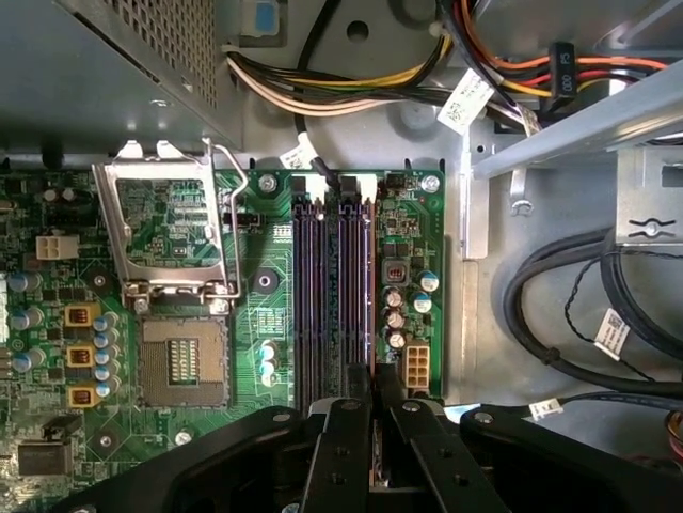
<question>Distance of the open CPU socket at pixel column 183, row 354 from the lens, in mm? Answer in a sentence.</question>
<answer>That's 192 mm.</answer>
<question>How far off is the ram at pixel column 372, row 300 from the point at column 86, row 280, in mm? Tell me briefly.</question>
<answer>Estimated: 129 mm.</answer>
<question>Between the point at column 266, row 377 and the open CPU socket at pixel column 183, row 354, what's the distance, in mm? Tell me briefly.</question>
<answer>About 39 mm apart.</answer>
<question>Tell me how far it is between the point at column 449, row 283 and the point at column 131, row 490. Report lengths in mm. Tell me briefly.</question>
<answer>Roughly 158 mm.</answer>
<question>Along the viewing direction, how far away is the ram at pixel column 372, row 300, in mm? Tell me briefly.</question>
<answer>Approximately 180 mm.</answer>
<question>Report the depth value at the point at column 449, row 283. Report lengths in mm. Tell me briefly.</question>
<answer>202 mm, roughly.</answer>
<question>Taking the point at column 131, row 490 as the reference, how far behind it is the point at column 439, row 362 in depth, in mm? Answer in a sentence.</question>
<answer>The gap is 119 mm.</answer>
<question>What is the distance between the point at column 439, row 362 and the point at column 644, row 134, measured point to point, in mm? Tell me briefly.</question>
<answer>Around 120 mm, point to point.</answer>
